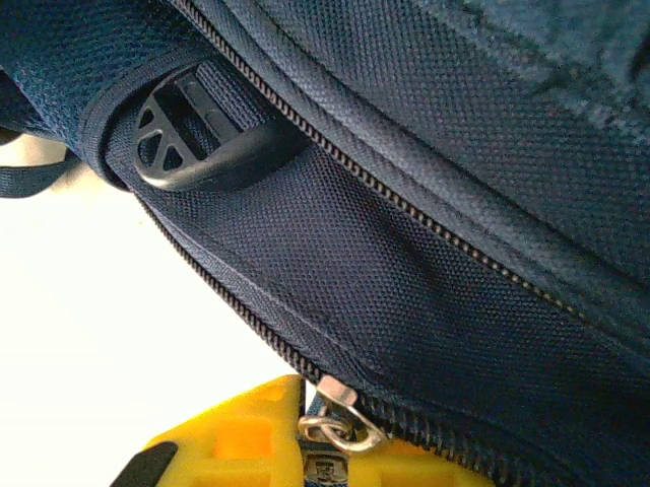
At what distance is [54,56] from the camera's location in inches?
3.75

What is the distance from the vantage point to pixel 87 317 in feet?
0.58

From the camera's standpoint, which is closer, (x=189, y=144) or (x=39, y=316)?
(x=189, y=144)

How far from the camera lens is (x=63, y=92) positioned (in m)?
0.09

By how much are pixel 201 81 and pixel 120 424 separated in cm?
14.7

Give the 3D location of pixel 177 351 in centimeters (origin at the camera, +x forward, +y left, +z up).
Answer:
(16.1, 6.0, -4.2)

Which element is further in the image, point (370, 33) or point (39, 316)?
point (39, 316)

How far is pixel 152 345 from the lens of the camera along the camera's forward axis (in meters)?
0.17

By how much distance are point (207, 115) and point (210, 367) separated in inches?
4.23

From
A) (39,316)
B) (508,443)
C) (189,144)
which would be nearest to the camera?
(508,443)

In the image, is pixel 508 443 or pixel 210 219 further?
pixel 210 219

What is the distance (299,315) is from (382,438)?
24 mm

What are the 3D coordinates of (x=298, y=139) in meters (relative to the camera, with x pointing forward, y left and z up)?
(0.078, 0.005, 0.021)

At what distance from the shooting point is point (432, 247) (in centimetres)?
6.8

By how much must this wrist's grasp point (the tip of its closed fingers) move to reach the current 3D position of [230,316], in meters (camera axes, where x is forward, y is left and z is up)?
(0.063, 0.038, 0.009)

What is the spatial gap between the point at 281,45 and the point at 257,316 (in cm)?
4.7

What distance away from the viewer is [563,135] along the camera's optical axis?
55mm

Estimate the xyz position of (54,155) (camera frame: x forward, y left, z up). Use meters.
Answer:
(0.195, 0.134, 0.045)

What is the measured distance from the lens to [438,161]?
6.1cm

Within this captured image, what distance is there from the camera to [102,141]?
90 mm

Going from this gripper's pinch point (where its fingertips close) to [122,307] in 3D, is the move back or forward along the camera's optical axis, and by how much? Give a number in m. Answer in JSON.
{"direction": "forward", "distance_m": 0.079}

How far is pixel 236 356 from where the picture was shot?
0.15 meters

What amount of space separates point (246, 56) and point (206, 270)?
0.04 meters

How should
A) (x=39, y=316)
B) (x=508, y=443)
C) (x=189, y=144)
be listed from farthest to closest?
(x=39, y=316), (x=189, y=144), (x=508, y=443)

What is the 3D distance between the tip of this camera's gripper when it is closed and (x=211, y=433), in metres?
0.03

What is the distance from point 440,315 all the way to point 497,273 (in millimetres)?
12

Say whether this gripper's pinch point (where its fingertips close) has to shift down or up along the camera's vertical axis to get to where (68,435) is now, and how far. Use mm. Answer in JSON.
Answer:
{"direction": "down", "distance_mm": 46}
